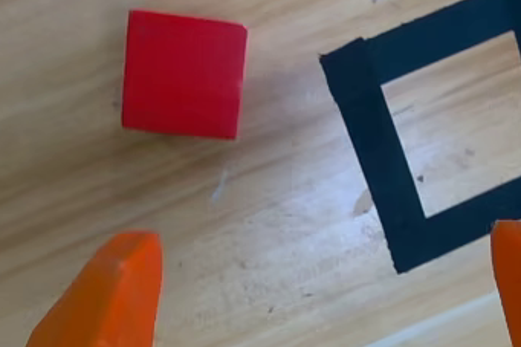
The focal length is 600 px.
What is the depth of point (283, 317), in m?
0.27
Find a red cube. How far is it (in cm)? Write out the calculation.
Position in the image: (187, 72)
Edge pixels: (177, 135), (189, 16)
Size in pixels = √((189 − 177)² + (135 − 16)²) = 120 px
True size ≈ 4.0 cm
Distance = focal length × true size / size in pixels = 600 × 4.0 / 120 = 20.0 cm
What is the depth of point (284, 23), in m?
0.24
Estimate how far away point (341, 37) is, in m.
0.25
